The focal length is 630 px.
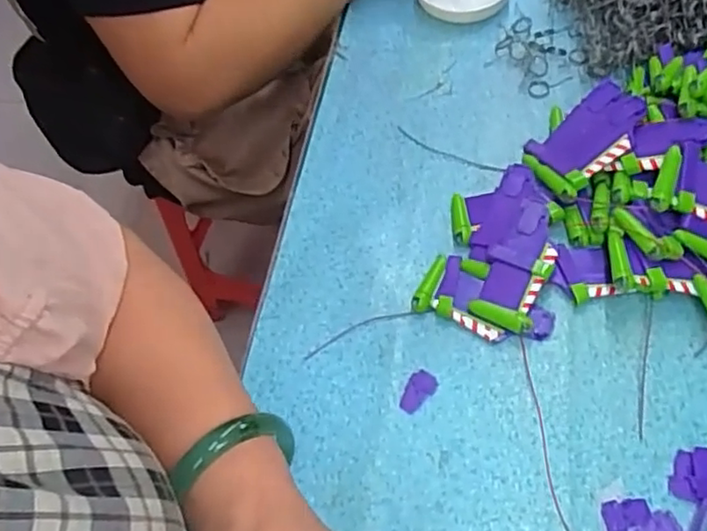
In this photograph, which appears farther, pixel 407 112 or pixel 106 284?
pixel 407 112

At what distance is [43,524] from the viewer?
0.233 metres

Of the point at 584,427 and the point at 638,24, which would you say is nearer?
the point at 584,427

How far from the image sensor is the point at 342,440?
404mm

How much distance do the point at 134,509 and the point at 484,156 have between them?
339mm

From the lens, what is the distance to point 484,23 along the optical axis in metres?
0.566

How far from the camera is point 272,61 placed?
0.587 meters

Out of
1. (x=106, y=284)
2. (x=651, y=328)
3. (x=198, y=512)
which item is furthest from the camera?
(x=651, y=328)

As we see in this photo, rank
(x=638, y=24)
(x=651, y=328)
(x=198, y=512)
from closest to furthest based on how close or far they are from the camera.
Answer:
(x=198, y=512) < (x=651, y=328) < (x=638, y=24)

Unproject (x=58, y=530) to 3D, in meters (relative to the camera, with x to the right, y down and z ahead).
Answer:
(-0.099, 0.089, 0.237)

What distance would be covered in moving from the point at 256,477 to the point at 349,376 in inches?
4.58

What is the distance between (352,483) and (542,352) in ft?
0.468

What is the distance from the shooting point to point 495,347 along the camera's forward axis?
1.356 ft

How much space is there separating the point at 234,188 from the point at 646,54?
455mm

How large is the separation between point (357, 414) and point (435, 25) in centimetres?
37.0

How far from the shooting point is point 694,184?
383mm

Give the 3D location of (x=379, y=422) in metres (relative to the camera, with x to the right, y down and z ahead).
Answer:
(0.018, 0.096, 0.405)

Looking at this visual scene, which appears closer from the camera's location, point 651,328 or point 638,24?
point 651,328

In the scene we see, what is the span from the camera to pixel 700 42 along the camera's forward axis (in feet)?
1.493

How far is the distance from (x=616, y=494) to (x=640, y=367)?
3.11 inches

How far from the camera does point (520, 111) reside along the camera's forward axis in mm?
510

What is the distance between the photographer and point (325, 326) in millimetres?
441

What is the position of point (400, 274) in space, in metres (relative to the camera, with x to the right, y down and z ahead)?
(0.035, 0.006, 0.449)
